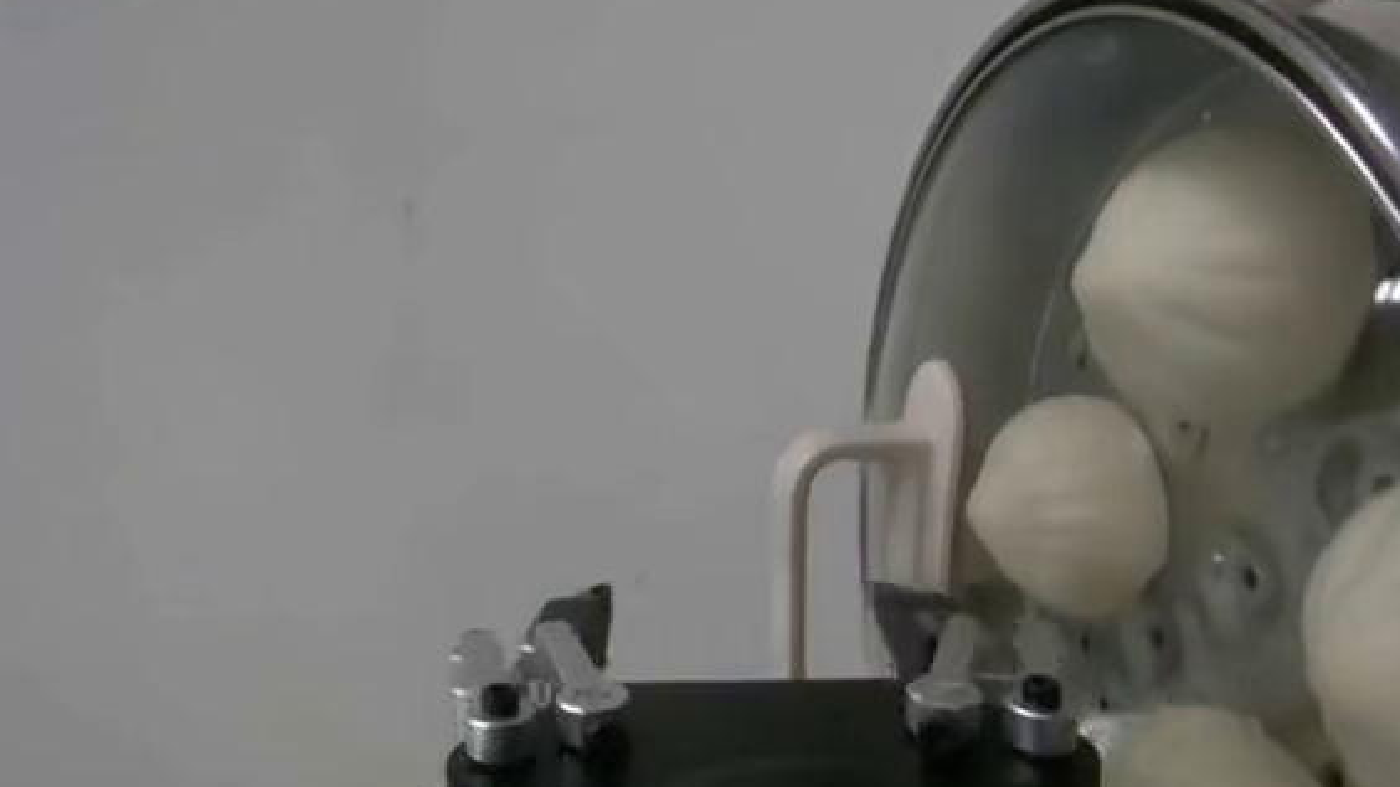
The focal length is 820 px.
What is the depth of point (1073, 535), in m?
0.264
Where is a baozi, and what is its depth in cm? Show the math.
Position in the image: (1068, 515)
Endpoints: (993, 440), (1160, 565)
Size in pixels = sqrt((1160 - 993)^2 + (565 - 440)^2) = 209 px
Real size: about 6.7 cm
Depth = focal length * real size / size in pixels = 820 * 6.7 / 209 = 26.3 cm
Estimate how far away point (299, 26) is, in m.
0.476
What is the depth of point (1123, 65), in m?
0.215
